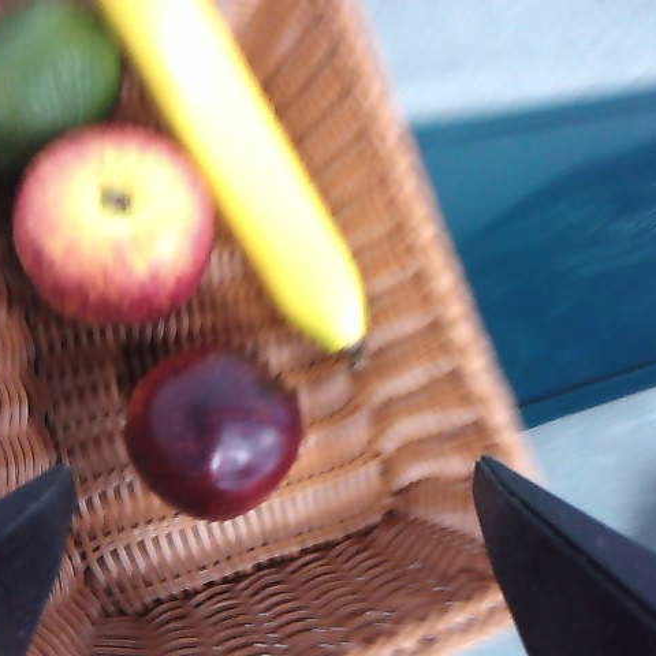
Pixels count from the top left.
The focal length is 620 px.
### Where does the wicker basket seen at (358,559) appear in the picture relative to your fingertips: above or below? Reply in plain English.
In the picture, the wicker basket seen at (358,559) is below the fingertips.

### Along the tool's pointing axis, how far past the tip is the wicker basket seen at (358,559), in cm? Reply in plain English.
Looking down the gripper's axis, the fingertips are behind the wicker basket seen at (358,559) by 9.1cm.

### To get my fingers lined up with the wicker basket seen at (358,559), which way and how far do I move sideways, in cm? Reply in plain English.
Lining my fingers up with the wicker basket seen at (358,559) takes a sideways move of 3.1cm to the right.

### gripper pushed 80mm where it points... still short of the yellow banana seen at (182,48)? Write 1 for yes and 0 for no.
1

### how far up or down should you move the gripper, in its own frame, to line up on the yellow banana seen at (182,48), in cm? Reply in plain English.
For the arm to point straight at the yellow banana seen at (182,48), its up/down shift in the tool frame is 8.7cm up.

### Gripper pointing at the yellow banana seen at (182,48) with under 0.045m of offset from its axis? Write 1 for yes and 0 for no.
0

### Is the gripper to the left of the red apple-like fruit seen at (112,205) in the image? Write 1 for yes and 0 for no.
0

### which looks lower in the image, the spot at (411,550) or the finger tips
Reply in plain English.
In the image, the spot at (411,550) appears lower than the finger tips.

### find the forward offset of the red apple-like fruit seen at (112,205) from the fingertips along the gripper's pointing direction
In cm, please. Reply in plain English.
To be level with the red apple-like fruit seen at (112,205), the gripper must still advance 9.5cm.

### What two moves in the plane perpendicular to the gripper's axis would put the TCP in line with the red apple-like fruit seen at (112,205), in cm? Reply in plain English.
To center the red apple-like fruit seen at (112,205) on the tool axis, the gripper moves 5.3cm to the left and 3.8cm up.

